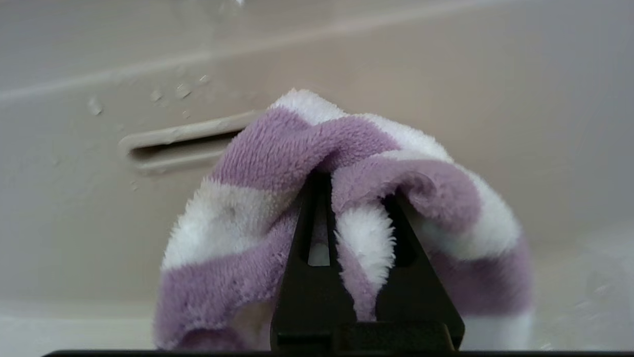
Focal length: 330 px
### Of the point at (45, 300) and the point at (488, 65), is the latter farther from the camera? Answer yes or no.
no

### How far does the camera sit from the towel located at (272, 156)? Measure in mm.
109 millimeters

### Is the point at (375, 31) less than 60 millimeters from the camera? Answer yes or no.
no

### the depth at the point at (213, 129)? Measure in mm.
127 millimeters

